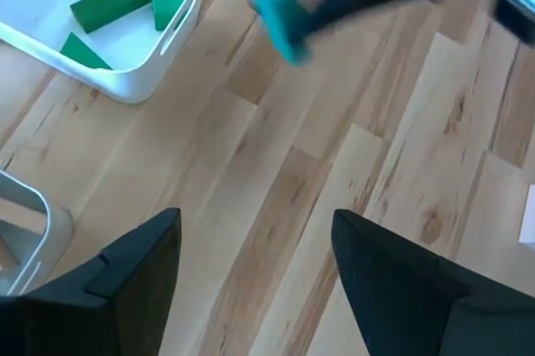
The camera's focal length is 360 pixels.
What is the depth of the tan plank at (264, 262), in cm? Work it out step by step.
True size ≈ 4.3 cm
Endpoints: (239, 251), (284, 271)
Size in the image = √((284 − 239)² + (271 − 251)²) = 49 px
Distance = focal length × true size ÷ size in the image = 360 × 4.3 ÷ 49 = 31.6 cm
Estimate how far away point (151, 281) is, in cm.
7.5
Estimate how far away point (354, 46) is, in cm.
37.0
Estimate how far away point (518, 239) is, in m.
0.343
